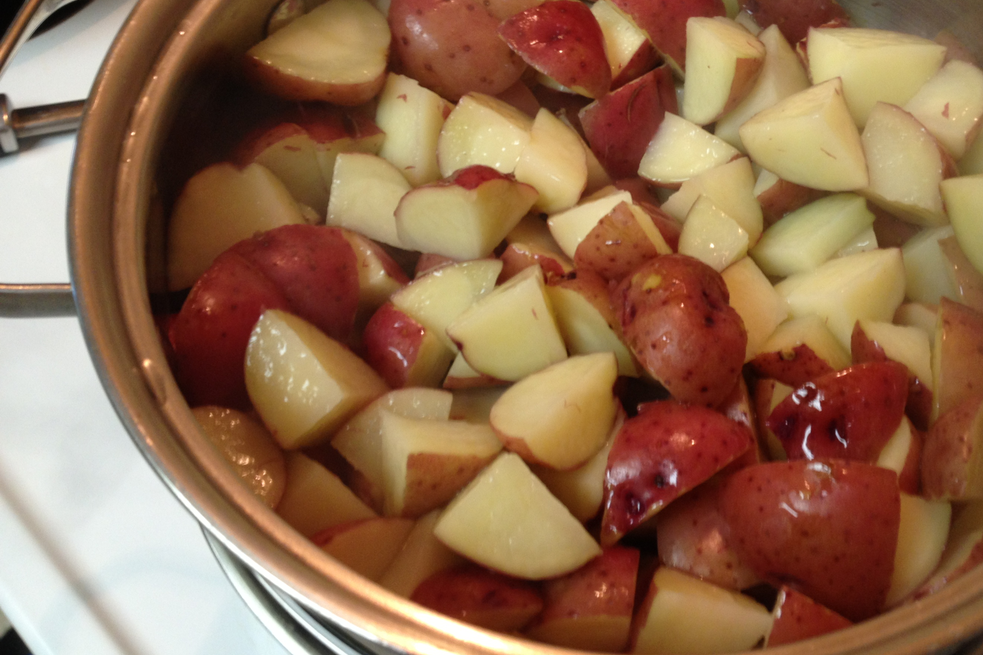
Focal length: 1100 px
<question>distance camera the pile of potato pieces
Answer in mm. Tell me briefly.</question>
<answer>279 mm from the camera.</answer>
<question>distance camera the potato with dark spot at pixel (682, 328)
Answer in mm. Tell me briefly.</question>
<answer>263 mm from the camera.</answer>
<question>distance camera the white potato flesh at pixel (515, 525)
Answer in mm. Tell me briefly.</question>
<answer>252 mm from the camera.</answer>
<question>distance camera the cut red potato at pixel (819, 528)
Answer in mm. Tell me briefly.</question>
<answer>245 mm from the camera.</answer>
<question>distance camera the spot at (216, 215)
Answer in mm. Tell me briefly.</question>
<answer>297 mm from the camera.</answer>
